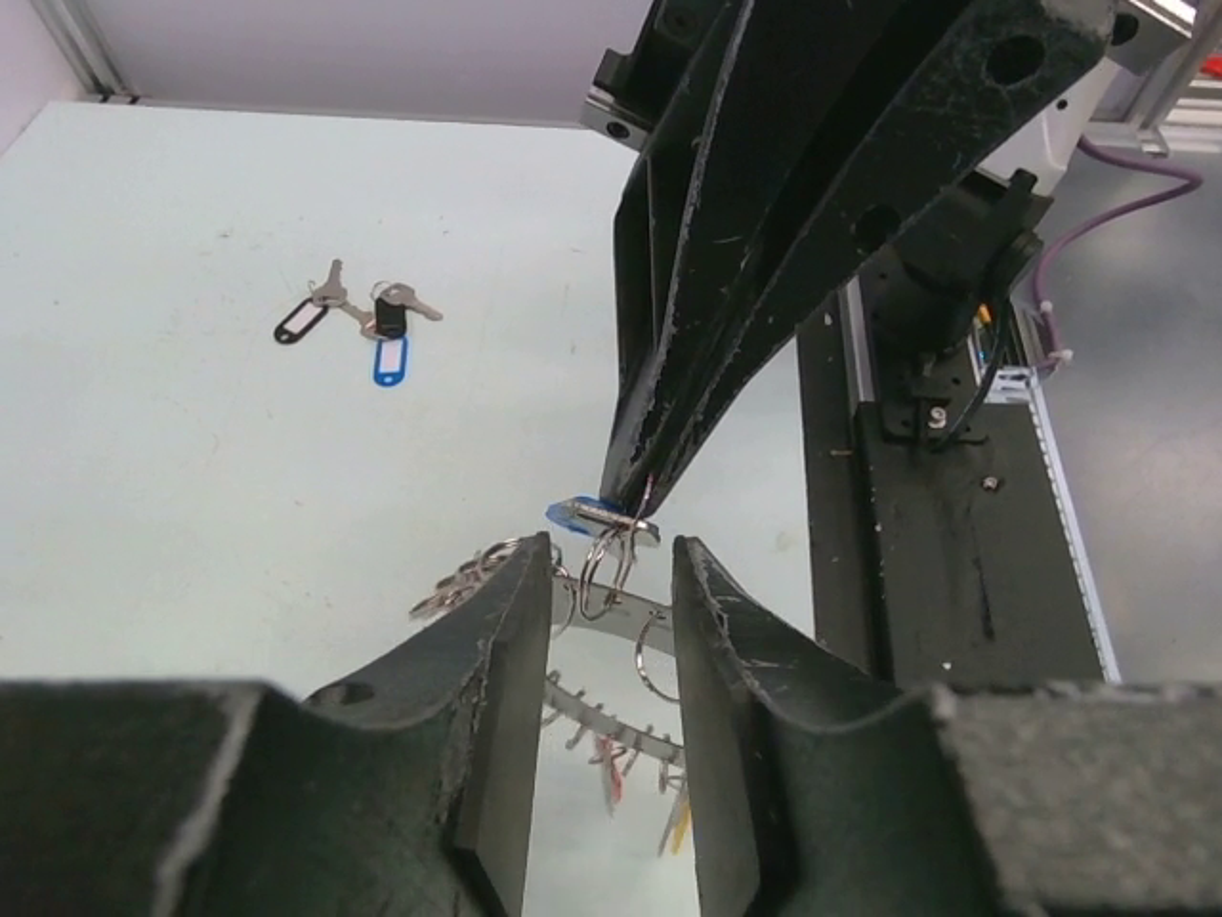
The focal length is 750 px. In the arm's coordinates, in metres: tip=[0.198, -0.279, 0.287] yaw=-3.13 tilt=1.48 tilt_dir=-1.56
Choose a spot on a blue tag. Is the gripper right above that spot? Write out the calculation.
Blue tag: pixel (583, 512)
Where the gripper would land: (623, 804)
Gap right in the image ~ -0.007 m
Gap up in the image ~ 0.021 m
Image right, in the arm's axes = (cos(yaw), sin(yaw)) = (cos(-3.13), sin(-3.13)) = (-1.000, -0.012)
Image up, in the arm's axes = (-sin(yaw), cos(yaw)) = (0.012, -1.000)
Move = gap right * image right + gap up * image up = -0.007 * (-1.000, -0.012) + 0.021 * (0.012, -1.000) = (0.007, -0.021) m
New position = tip + move = (0.198, -0.279) + (0.007, -0.021) = (0.205, -0.300) m
Distance to move = sqrt(0.007**2 + (-0.021)**2) = 0.022 m
Lined up (within 0.02 m)? 0.022 >= 0.02, so no
